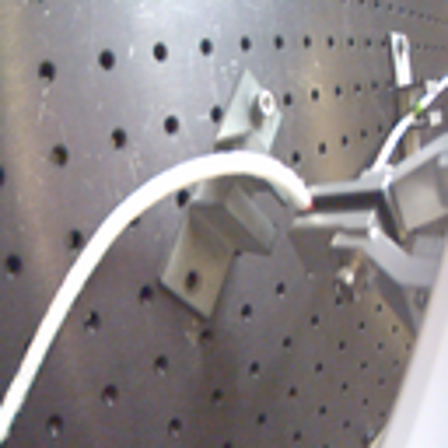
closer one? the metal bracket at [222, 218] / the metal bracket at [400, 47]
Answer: the metal bracket at [222, 218]
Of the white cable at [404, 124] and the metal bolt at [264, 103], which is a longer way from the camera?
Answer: the white cable
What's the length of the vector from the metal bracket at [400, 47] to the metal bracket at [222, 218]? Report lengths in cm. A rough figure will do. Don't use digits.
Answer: twenty-two centimetres
